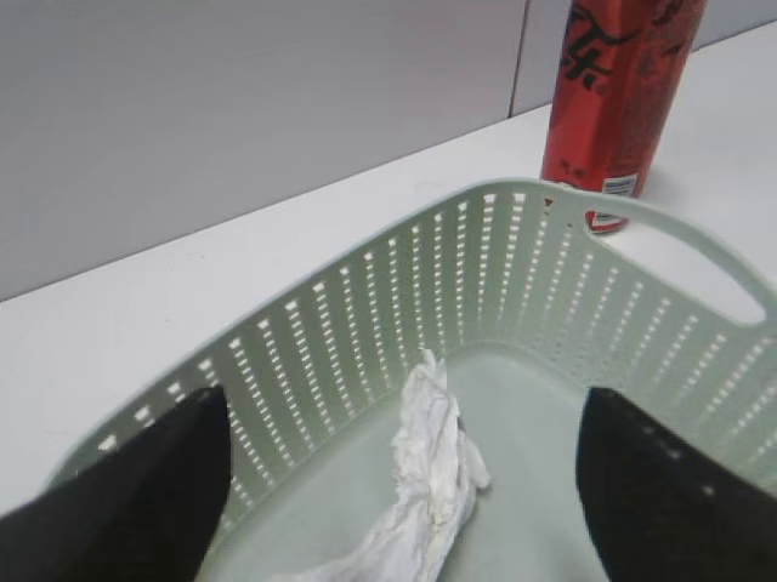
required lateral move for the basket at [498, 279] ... right
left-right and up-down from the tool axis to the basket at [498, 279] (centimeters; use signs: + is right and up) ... [4.7, -2.8]
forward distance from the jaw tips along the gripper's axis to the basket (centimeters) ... 16.0
